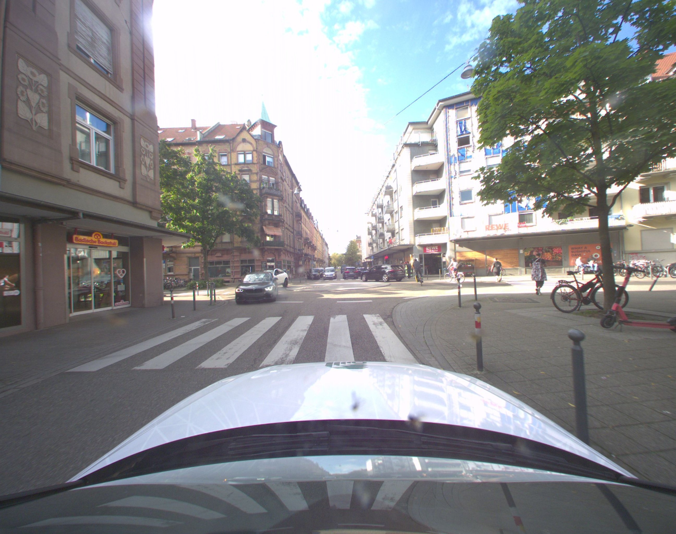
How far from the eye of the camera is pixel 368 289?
15.5 meters

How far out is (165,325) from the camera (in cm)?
716

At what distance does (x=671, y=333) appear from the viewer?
14.3 ft

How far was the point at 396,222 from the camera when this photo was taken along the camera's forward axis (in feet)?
111

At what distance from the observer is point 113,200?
9198 millimetres

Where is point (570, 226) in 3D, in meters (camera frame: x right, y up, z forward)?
(18.79, 3.14, 20.90)

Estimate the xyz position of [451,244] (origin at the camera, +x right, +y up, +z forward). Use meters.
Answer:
(10.90, 2.06, 25.30)

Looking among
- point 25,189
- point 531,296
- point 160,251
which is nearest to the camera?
point 25,189

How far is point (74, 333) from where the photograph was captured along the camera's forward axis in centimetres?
622

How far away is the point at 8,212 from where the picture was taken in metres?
6.11

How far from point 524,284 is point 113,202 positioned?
1997 centimetres

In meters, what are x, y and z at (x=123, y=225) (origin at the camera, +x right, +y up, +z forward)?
(-7.17, 1.31, 8.28)

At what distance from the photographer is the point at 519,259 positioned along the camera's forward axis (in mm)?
23059

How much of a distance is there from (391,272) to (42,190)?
1983 cm

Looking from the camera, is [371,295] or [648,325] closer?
[648,325]

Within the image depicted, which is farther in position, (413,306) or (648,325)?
(413,306)

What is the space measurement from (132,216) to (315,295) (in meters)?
8.53

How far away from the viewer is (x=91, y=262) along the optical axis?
8.91 m

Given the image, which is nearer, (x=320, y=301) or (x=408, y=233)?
(x=320, y=301)

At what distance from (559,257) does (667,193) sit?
8.19 metres

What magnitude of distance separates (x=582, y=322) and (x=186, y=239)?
14267 millimetres

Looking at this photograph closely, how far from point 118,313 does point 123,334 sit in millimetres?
4070

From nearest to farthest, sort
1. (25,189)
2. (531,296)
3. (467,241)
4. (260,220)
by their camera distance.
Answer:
1. (25,189)
2. (531,296)
3. (467,241)
4. (260,220)
